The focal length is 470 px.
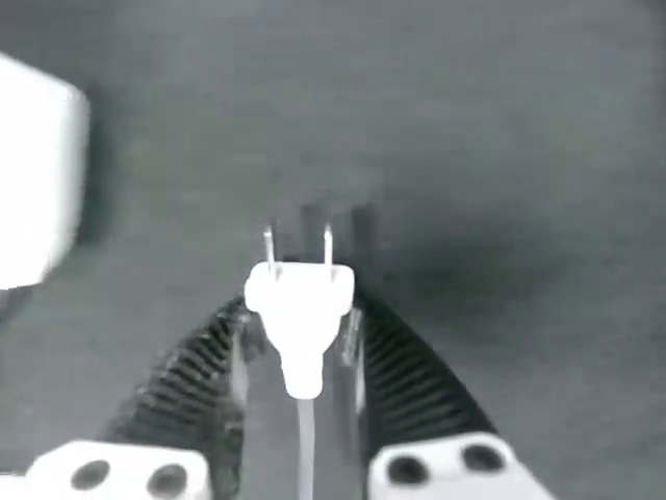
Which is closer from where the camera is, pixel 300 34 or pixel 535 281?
pixel 300 34

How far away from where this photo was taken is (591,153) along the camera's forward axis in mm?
91

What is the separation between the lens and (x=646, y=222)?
0.098m

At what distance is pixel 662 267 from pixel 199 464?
0.102 metres

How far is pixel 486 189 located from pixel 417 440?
0.052 meters

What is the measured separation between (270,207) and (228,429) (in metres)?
0.049

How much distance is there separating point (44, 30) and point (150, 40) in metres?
0.022

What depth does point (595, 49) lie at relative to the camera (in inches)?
3.19

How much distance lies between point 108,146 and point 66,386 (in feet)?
0.341

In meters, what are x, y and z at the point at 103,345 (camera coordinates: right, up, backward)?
(-0.071, -0.032, -0.151)

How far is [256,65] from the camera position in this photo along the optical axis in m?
0.092

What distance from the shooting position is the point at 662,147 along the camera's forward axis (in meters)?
0.088

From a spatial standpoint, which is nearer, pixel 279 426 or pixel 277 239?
pixel 277 239

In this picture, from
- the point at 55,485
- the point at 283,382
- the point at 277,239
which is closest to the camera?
the point at 55,485

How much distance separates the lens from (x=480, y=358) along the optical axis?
128mm

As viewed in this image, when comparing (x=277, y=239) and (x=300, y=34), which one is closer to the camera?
(x=300, y=34)

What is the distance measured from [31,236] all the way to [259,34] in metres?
0.071

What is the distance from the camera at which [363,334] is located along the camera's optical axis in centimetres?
11.0

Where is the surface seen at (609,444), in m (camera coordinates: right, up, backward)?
(0.084, -0.059, -0.140)

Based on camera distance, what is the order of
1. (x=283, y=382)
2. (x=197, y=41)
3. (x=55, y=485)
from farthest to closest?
(x=283, y=382) → (x=197, y=41) → (x=55, y=485)

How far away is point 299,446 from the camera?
0.167 metres

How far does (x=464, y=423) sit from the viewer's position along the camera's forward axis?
3.36 inches

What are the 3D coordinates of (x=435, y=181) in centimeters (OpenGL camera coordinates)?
(2.3, 1.3, -10.0)
